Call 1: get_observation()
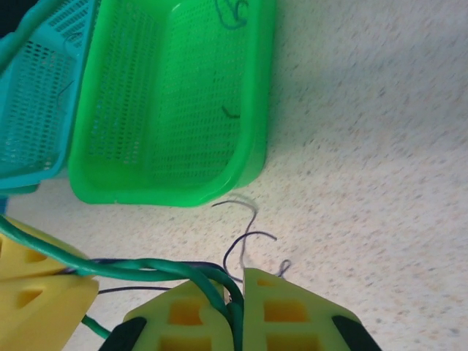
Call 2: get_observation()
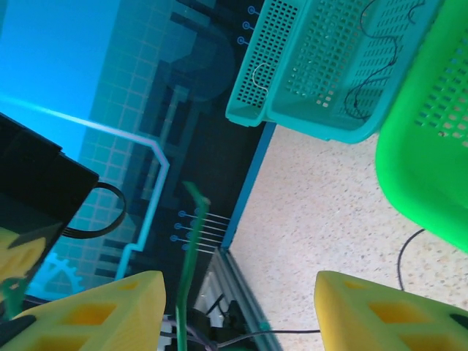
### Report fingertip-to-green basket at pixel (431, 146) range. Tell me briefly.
220mm from the fingertips.

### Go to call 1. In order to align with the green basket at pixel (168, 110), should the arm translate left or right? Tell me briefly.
Left, as far as I can tell.

